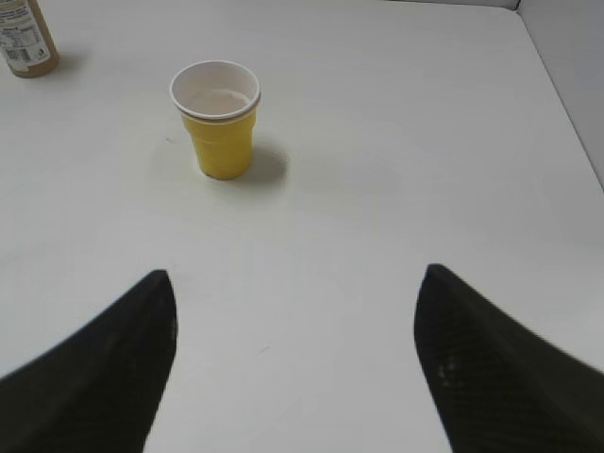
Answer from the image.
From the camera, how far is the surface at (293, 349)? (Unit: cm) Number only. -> 32.1
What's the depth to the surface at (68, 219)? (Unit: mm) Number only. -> 379
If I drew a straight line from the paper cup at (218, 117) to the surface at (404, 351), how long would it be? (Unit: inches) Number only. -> 8.4
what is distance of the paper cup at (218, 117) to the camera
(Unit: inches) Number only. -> 13.3
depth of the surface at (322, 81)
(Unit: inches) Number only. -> 19.5
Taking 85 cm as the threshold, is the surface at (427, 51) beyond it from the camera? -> No.
